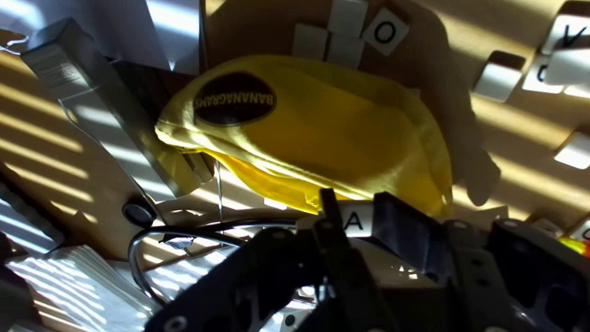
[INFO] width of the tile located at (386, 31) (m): 0.019
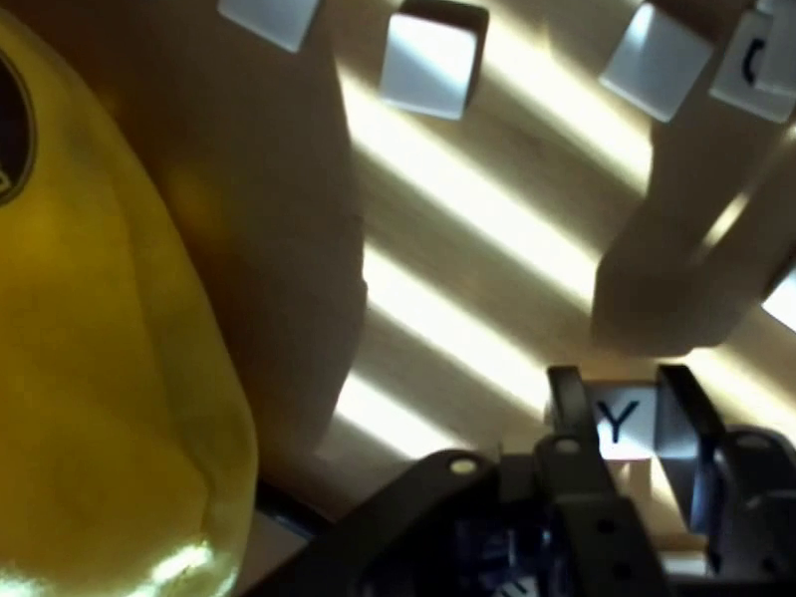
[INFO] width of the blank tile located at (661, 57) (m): 0.018
